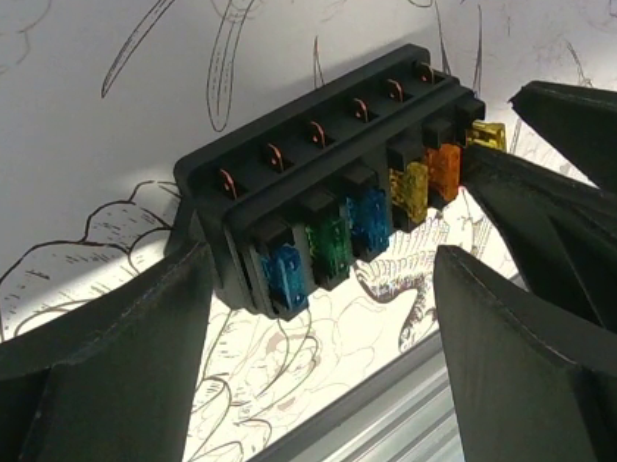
[INFO] measured fingertip distance to the yellow fuse at <485, 132>: 7.2 cm
[INFO] camera range to the blue fuse at <284, 272>: 14.3 cm
